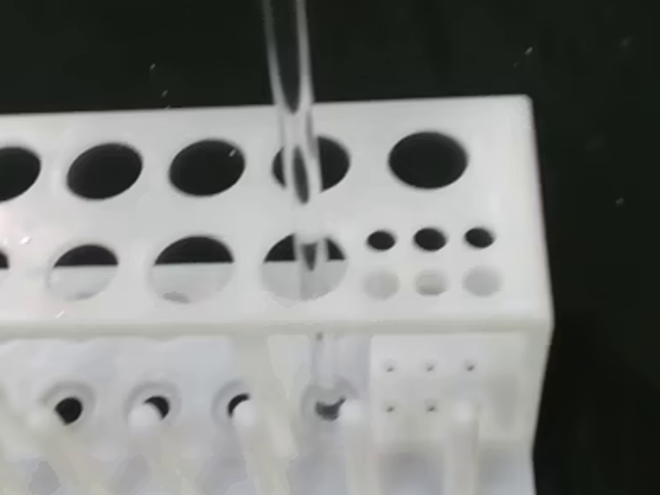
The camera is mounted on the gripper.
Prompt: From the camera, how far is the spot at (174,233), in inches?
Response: 10.6 inches

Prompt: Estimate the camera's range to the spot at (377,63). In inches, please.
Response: 16.4 inches

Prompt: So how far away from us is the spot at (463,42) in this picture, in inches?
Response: 16.5 inches

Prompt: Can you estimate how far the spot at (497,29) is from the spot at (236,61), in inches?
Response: 4.3 inches

